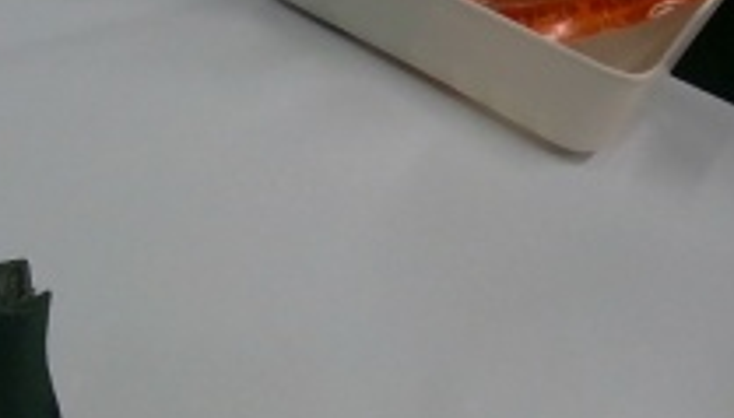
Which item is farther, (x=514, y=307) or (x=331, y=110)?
(x=331, y=110)

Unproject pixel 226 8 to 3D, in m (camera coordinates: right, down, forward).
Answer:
(-0.077, -0.108, 0.421)

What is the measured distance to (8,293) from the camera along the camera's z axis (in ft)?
0.253

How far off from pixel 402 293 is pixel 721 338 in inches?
5.42

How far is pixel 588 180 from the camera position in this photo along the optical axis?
1.268 ft

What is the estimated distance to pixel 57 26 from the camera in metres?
0.356

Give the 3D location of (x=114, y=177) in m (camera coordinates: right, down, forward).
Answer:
(-0.094, -0.012, 0.281)

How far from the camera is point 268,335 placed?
0.789 feet

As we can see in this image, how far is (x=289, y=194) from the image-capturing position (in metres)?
0.303

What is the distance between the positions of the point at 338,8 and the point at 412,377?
0.244 metres

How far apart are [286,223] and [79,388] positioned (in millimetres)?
108

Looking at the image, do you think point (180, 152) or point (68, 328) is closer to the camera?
point (68, 328)

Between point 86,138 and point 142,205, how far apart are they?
1.73 inches

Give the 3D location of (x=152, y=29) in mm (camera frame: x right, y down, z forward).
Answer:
(-106, -88, 379)

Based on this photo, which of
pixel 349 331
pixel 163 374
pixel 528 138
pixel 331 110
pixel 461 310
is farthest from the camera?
pixel 528 138

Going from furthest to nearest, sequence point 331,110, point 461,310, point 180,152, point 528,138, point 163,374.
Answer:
point 528,138, point 331,110, point 180,152, point 461,310, point 163,374

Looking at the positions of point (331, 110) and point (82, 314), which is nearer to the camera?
point (82, 314)

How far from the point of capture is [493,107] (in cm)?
40.1

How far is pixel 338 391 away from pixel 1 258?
11.4 cm

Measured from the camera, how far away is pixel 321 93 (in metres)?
0.377

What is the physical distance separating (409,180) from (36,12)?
0.634 feet

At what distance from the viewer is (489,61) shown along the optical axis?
38.9cm

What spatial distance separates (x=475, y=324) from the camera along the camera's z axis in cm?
27.5
